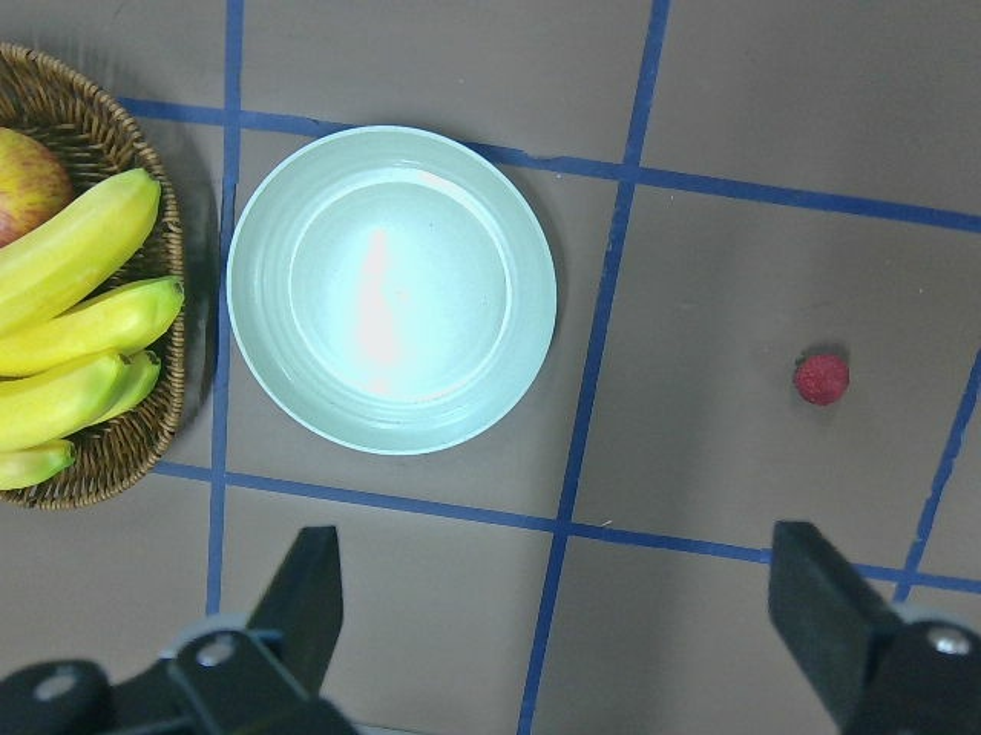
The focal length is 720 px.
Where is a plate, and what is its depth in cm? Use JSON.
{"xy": [393, 271], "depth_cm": 44.1}
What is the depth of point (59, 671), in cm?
9.4
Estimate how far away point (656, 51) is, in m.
0.406
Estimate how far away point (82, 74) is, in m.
0.424
